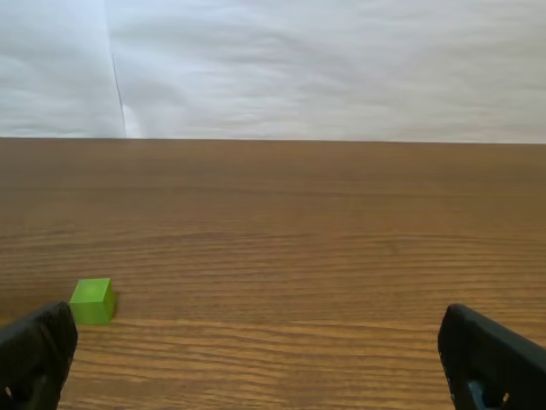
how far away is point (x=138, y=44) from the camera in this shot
about 547 mm

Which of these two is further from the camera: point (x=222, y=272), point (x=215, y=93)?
point (x=215, y=93)

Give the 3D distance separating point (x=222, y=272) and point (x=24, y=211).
about 270 mm

